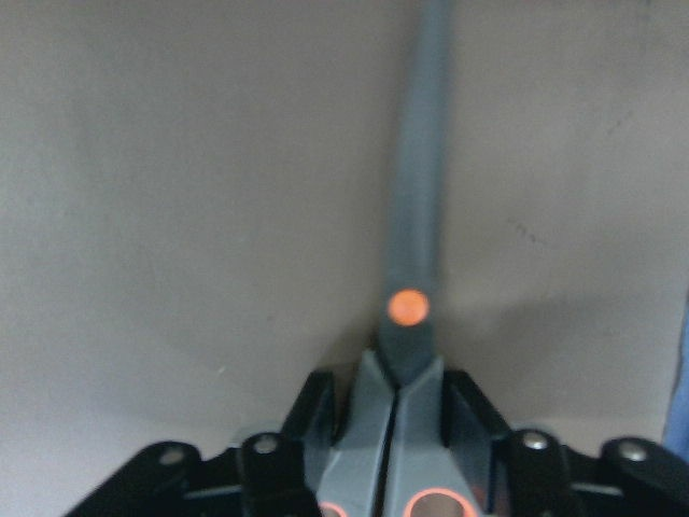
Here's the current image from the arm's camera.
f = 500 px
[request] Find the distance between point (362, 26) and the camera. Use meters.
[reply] 0.128 m
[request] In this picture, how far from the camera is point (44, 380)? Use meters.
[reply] 0.147 m
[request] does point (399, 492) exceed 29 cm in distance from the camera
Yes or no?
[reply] no
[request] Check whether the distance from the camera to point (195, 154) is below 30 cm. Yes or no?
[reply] yes
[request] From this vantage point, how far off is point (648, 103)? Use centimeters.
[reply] 13.3 cm
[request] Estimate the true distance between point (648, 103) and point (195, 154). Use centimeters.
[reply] 12.2 cm
